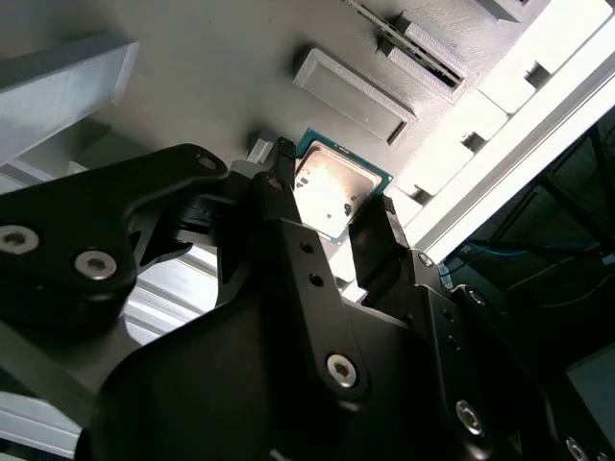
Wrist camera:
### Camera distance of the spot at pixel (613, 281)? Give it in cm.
The depth is 131.7cm.

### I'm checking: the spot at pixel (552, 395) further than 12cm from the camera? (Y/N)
N

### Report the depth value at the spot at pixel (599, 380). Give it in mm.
1014mm or so.

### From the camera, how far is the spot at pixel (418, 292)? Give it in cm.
I'd say 10.6cm.

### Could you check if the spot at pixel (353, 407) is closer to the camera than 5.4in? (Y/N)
Y

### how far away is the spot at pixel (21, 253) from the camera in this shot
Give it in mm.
Estimated at 61mm.

